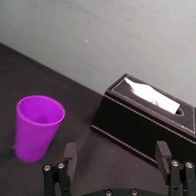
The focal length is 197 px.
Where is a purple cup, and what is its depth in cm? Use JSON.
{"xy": [38, 127], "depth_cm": 24.4}
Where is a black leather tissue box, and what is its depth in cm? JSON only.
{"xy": [166, 117], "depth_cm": 34.3}
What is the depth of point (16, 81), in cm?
45.2
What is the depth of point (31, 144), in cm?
26.1
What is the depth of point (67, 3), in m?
0.765
